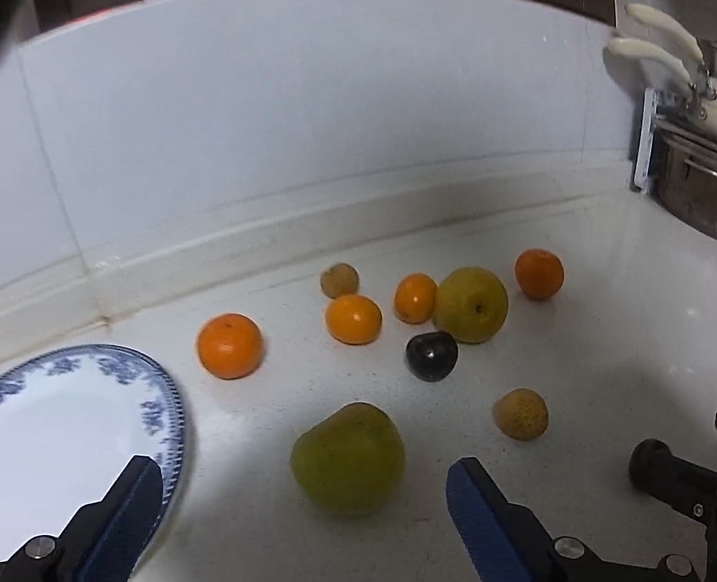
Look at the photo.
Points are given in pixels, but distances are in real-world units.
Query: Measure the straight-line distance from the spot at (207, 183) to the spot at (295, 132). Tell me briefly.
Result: About 3.3 inches.
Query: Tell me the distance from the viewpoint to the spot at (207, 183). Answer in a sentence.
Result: I'd say 12.4 inches.
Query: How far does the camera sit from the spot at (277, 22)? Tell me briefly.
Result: 10.9 inches.
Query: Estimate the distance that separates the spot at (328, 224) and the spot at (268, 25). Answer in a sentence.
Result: They're about 7.0 inches apart.
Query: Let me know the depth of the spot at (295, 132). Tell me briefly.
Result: Depth: 13.0 inches.
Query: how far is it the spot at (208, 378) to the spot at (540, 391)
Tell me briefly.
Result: ~8.0 inches
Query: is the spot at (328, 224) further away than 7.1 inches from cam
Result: Yes.
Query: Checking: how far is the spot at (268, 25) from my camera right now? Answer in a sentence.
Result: Its depth is about 10.8 inches.
